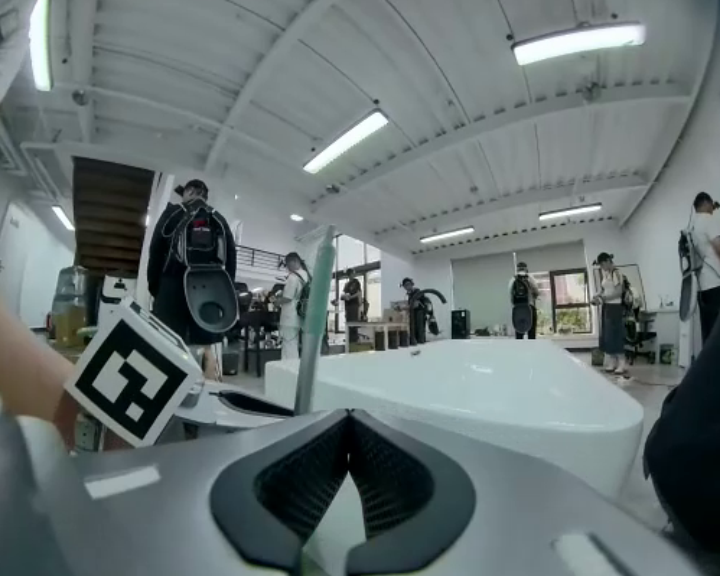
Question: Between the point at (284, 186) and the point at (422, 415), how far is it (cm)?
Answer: Approximately 383.3 centimetres.

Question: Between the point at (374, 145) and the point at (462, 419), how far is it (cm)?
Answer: Approximately 306.4 centimetres.

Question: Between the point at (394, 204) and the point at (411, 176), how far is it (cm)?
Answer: Approximately 83.0 centimetres.

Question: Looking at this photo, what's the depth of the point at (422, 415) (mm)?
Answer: Approximately 242 millimetres.

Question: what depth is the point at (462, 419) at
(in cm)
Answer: Approximately 21.2 centimetres.

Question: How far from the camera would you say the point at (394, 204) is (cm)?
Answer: Approximately 399.1 centimetres.

